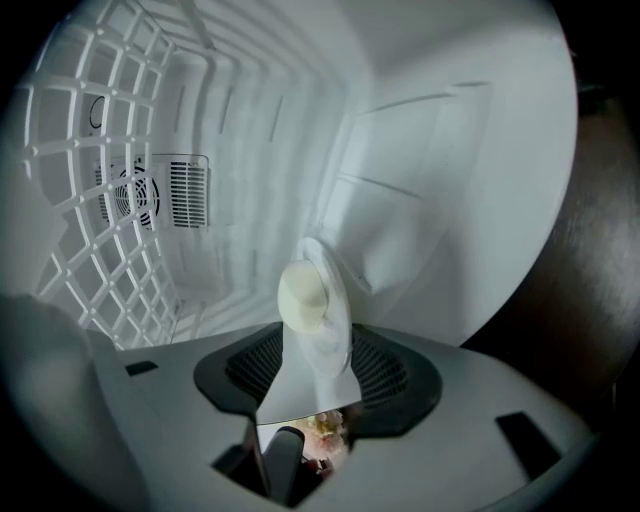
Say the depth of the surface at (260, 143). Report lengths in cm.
Around 14.8 cm
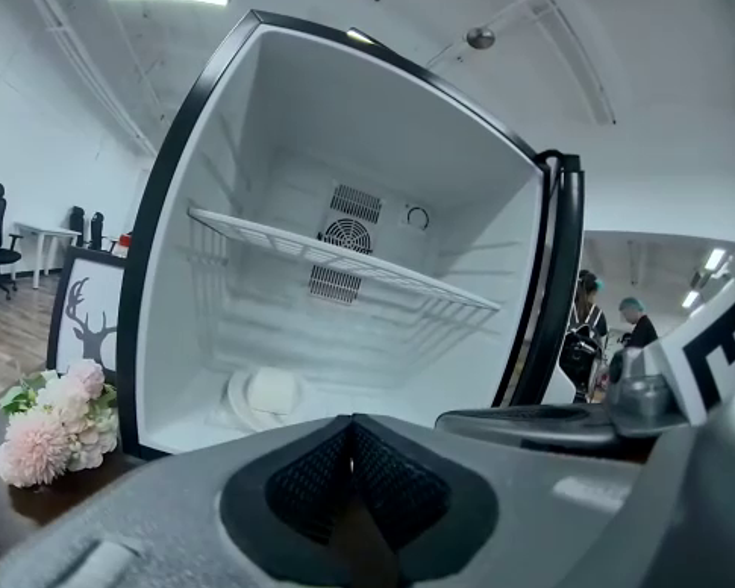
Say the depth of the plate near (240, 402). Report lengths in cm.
Around 22.9 cm
